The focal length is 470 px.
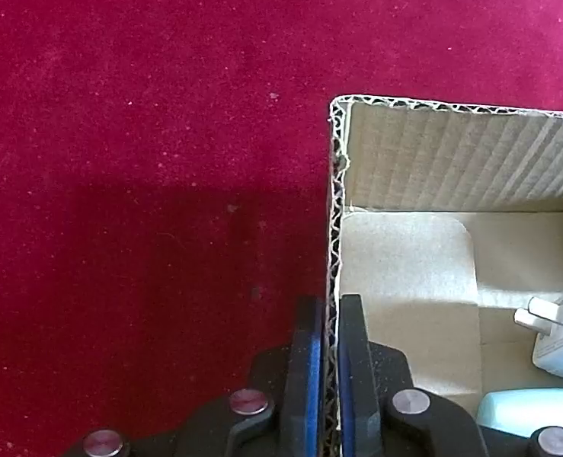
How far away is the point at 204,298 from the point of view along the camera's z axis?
0.578 ft

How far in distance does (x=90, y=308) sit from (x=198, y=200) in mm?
64

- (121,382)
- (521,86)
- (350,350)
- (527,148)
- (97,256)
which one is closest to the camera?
(350,350)

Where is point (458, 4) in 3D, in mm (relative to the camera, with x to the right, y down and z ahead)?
(103, -131, 237)

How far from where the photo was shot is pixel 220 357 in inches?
6.54

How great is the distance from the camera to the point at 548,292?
0.538 ft

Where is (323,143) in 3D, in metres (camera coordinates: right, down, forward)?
(0.018, -0.037, 0.202)

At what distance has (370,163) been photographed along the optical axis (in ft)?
0.506

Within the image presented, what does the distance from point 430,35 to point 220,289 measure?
6.73 inches

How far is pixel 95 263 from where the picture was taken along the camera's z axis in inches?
7.28

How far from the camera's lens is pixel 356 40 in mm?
228

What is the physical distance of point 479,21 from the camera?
0.755 feet

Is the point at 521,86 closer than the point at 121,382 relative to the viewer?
No

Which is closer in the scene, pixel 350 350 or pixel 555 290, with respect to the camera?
pixel 350 350

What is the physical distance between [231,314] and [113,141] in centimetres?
10.3

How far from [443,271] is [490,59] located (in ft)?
0.411

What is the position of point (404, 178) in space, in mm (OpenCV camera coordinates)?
(44, -18, 161)

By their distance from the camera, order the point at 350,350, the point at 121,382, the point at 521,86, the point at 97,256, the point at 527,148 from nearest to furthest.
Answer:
the point at 350,350 < the point at 527,148 < the point at 121,382 < the point at 97,256 < the point at 521,86

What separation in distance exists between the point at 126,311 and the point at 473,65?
20.3 centimetres

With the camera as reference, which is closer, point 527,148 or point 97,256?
point 527,148

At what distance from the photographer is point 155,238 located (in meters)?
0.188

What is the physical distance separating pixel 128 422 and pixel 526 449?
138mm

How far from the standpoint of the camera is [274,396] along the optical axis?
0.291 ft
